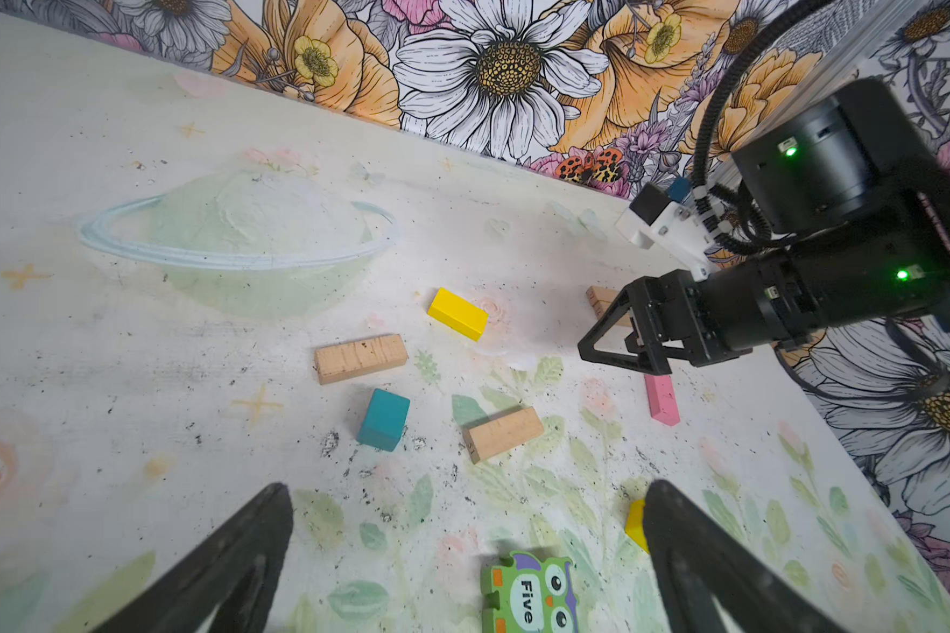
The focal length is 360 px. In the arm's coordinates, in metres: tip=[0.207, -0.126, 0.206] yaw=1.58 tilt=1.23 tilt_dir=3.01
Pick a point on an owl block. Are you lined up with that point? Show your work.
Owl block: pixel (528, 586)
Spot straight below the gripper: (346, 594)
Gap right in the picture ≈ 0.121 m
Gap up in the picture ≈ 0.006 m
Picture right, in the arm's axes = (cos(yaw), sin(yaw)) = (cos(1.58), sin(1.58)) = (-0.009, 1.000)
Picture up, in the arm's axes = (-sin(yaw), cos(yaw)) = (-1.000, -0.009)
Move = gap right * picture right + gap up * picture up = 0.121 * (-0.009, 1.000) + 0.006 * (-1.000, -0.009) = (-0.007, 0.121) m
Goal = tip + move = (0.207, -0.126) + (-0.007, 0.121) = (0.200, -0.005) m
Distance to move = sqrt((-0.007)^2 + 0.121^2) = 0.121 m
Lined up (within 0.02 m)? 0.121 >= 0.02, so no
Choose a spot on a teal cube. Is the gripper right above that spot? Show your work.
Teal cube: pixel (381, 432)
Spot straight below the gripper: (346, 594)
Gap right in the picture ≈ 0.002 m
Gap up in the picture ≈ 0.087 m
Picture right, in the arm's axes = (cos(yaw), sin(yaw)) = (cos(1.58), sin(1.58)) = (-0.009, 1.000)
Picture up, in the arm's axes = (-sin(yaw), cos(yaw)) = (-1.000, -0.009)
Move = gap right * picture right + gap up * picture up = 0.002 * (-0.009, 1.000) + 0.087 * (-1.000, -0.009) = (-0.087, 0.001) m
Goal = tip + move = (0.207, -0.126) + (-0.087, 0.001) = (0.120, -0.125) m
Distance to move = sqrt((-0.087)^2 + 0.001^2) = 0.087 m
Lined up (within 0.02 m)? 0.087 >= 0.02, so no
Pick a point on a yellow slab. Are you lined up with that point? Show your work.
Yellow slab: pixel (452, 311)
Spot straight below the gripper: (346, 594)
Gap right in the picture ≈ 0.058 m
Gap up in the picture ≈ 0.222 m
Picture right, in the arm's axes = (cos(yaw), sin(yaw)) = (cos(1.58), sin(1.58)) = (-0.009, 1.000)
Picture up, in the arm's axes = (-sin(yaw), cos(yaw)) = (-1.000, -0.009)
Move = gap right * picture right + gap up * picture up = 0.058 * (-0.009, 1.000) + 0.222 * (-1.000, -0.009) = (-0.223, 0.056) m
Goal = tip + move = (0.207, -0.126) + (-0.223, 0.056) = (-0.016, -0.070) m
Distance to move = sqrt((-0.223)^2 + 0.056^2) = 0.230 m
Lined up (within 0.02 m)? 0.230 >= 0.02, so no
